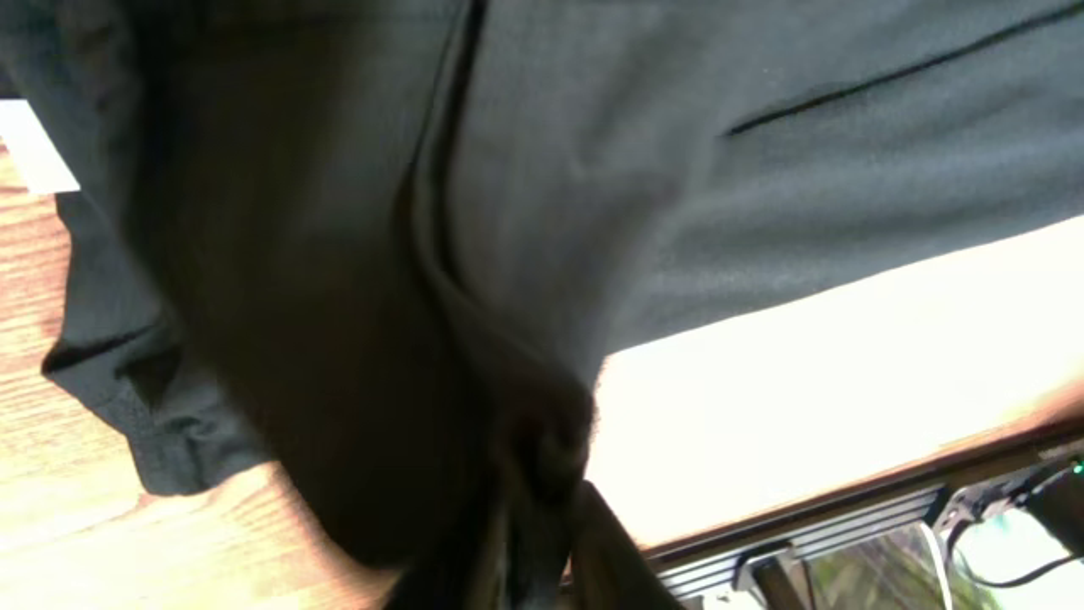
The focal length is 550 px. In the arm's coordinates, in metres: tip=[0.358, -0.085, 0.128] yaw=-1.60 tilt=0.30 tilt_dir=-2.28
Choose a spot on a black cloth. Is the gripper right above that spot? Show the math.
Black cloth: pixel (431, 195)
Where the gripper would land: (461, 197)
Error right in the picture ≈ -0.010 m
Error up in the picture ≈ 0.001 m
Picture right, in the arm's axes = (cos(yaw), sin(yaw)) = (cos(-1.60), sin(-1.60)) = (-0.029, -1.000)
Picture up, in the arm's axes = (-sin(yaw), cos(yaw)) = (1.000, -0.029)
Move = error right · picture right + error up · picture up = -0.010 · (-0.029, -1.000) + 0.001 · (1.000, -0.029) = (0.001, 0.010) m
Goal = tip + move = (0.358, -0.085) + (0.001, 0.010) = (0.359, -0.075) m
Distance to move = √(0.001² + 0.010²) = 0.010 m
Lined up (within 0.02 m)? 0.010 < 0.02, so yes
